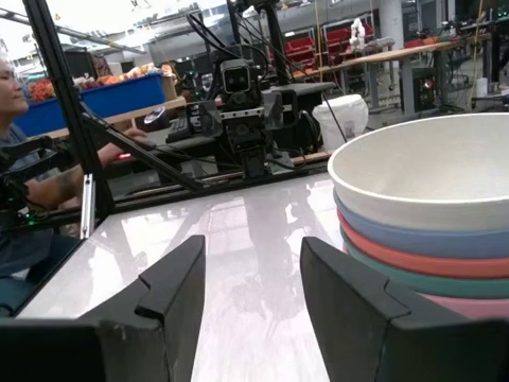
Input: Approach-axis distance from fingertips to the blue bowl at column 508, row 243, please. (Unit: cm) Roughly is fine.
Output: 6 cm.
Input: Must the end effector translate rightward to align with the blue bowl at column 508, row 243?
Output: Yes.
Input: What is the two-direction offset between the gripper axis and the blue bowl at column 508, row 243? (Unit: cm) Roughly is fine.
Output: Right: 14 cm, down: 3 cm.
